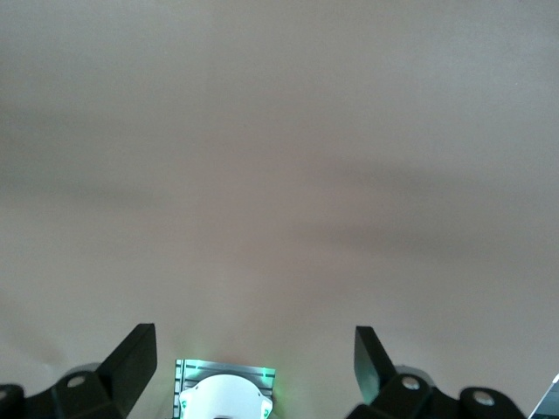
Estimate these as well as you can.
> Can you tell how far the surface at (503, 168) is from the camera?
The camera is 50.3 centimetres from the surface at (503, 168).
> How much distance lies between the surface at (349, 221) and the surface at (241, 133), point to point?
About 21.3 centimetres apart.
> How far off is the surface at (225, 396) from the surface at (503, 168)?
About 61.0 centimetres, straight-line.
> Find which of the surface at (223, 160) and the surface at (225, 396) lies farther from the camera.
The surface at (225, 396), by depth.
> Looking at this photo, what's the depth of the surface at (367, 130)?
About 47.8 centimetres.
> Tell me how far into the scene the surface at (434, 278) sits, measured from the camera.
That's 57.5 centimetres.
